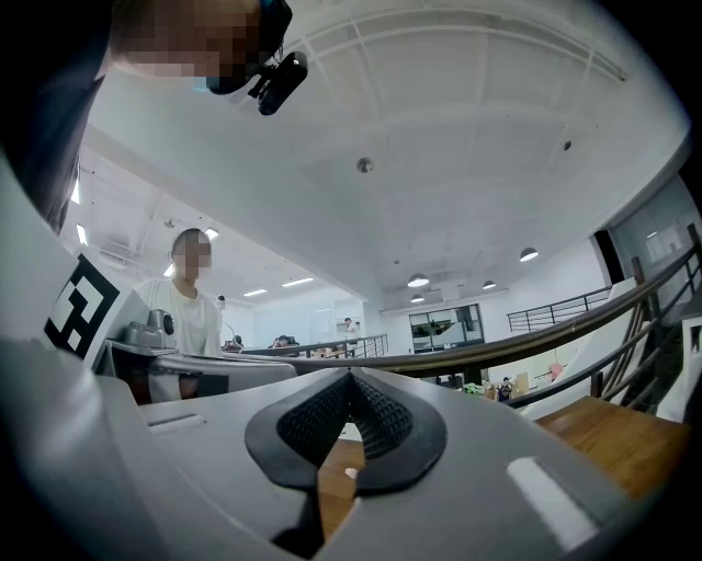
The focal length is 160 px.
Seen from the camera, of the point at (x=455, y=253) and the point at (x=438, y=222) the further one is the point at (x=455, y=253).
In camera coordinates, the point at (x=237, y=204) has a depth of 1.33 m.
When the point at (x=412, y=175) and the point at (x=412, y=251) are compared by camera distance, the farther is the point at (x=412, y=251).
